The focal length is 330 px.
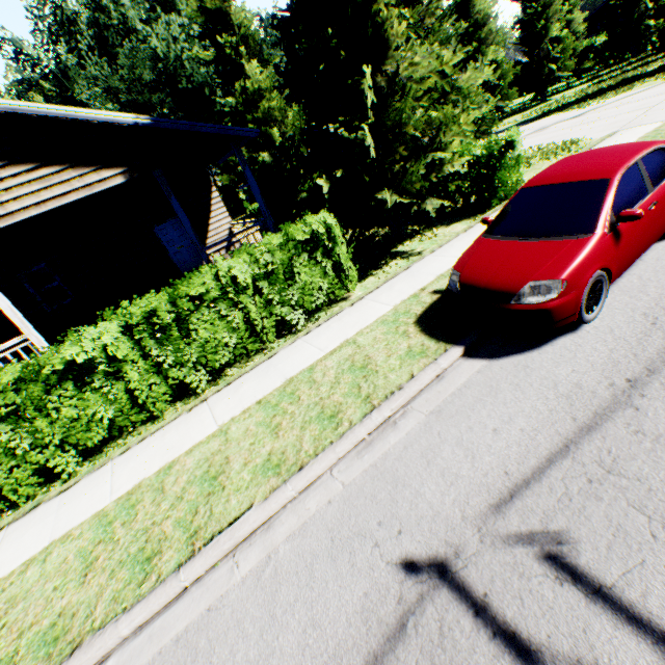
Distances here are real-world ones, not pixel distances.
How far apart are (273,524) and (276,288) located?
4.78 m

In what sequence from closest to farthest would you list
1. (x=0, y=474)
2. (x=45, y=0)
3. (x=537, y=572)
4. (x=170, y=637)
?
(x=537, y=572)
(x=170, y=637)
(x=0, y=474)
(x=45, y=0)

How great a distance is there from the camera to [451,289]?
528cm

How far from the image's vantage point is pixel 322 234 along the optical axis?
7.39 meters

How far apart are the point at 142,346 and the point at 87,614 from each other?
157 inches

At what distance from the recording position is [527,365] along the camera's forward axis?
4.32 meters

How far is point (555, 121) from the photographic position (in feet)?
63.3

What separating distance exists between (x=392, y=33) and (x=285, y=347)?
744 centimetres

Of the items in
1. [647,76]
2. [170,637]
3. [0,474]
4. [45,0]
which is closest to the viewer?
[170,637]

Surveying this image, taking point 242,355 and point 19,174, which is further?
point 19,174

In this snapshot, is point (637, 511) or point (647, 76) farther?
point (647, 76)

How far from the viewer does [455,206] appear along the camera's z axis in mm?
10938

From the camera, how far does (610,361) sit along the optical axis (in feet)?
12.8

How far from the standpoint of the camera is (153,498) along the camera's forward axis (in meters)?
4.60

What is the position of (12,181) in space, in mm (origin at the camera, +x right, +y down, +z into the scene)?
(-7703, -3645, 8016)

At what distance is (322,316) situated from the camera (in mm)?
7965

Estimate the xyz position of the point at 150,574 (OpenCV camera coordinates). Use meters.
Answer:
(-1.98, 2.62, 3.61)

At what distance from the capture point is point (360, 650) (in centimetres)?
251

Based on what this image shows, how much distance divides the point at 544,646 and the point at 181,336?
6.52 meters

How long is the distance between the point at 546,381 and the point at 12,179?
11.8 metres

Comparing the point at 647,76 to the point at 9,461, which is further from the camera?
the point at 647,76

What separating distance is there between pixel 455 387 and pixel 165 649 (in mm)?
4089

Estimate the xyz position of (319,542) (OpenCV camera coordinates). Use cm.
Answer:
(-13, 211, 334)
